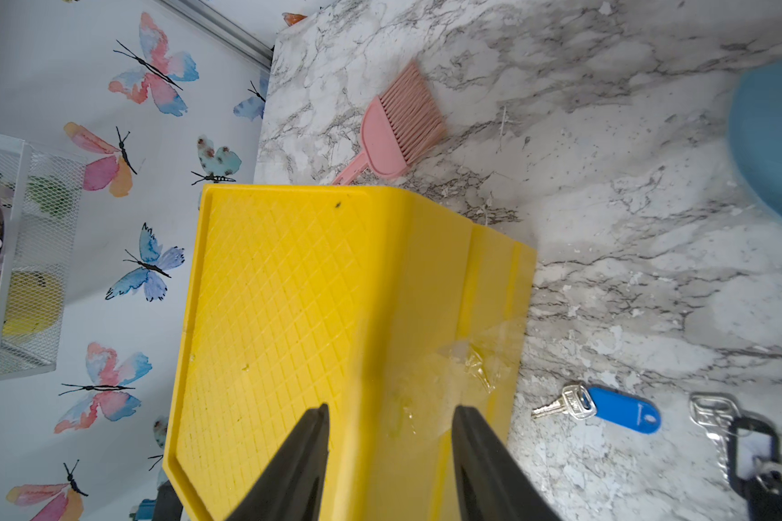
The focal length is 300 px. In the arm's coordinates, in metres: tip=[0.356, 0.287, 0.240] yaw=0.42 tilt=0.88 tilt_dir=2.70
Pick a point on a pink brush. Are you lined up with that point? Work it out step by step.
Pink brush: at (402, 123)
Going straight down, the gripper lands at: (541, 351)
Offset right in the image ~ -0.140 m
Offset up in the image ~ 0.254 m
Image right, in the arm's axes = (cos(yaw), sin(yaw)) = (cos(0.42), sin(0.42)) = (0.913, 0.408)
Image up, in the arm's axes = (-sin(yaw), cos(yaw)) = (-0.408, 0.913)
Move = offset right * image right + offset up * image up = -0.140 * (0.913, 0.408) + 0.254 * (-0.408, 0.913) = (-0.231, 0.175) m
Goal = tip + move = (0.356, 0.287) + (-0.231, 0.175) = (0.125, 0.462) m
Length of the move = sqrt((-0.231)**2 + 0.175**2) = 0.290 m
Lined up (within 0.02 m)? 0.290 >= 0.02, so no
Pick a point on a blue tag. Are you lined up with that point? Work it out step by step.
Blue tag: at (624, 410)
Going straight down, the gripper lands at: (541, 351)
Offset right in the image ~ 0.057 m
Offset up in the image ~ -0.037 m
Image right, in the arm's axes = (cos(yaw), sin(yaw)) = (cos(0.42), sin(0.42)) = (0.913, 0.408)
Image up, in the arm's axes = (-sin(yaw), cos(yaw)) = (-0.408, 0.913)
Move = offset right * image right + offset up * image up = 0.057 * (0.913, 0.408) + (-0.037) * (-0.408, 0.913) = (0.067, -0.011) m
Goal = tip + move = (0.356, 0.287) + (0.067, -0.011) = (0.423, 0.276) m
Length of the move = sqrt(0.067**2 + (-0.011)**2) = 0.068 m
Lined up (within 0.02 m)? 0.068 >= 0.02, so no
